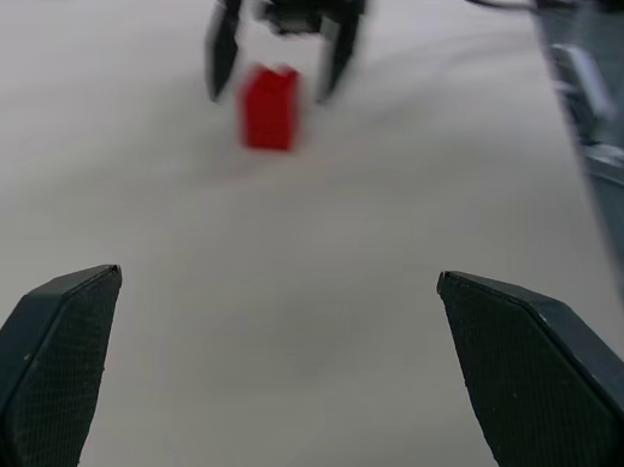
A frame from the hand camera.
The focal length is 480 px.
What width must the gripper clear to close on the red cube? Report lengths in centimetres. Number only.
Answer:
3.4
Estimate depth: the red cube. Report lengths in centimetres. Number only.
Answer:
27.4
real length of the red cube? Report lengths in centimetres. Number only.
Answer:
4.8
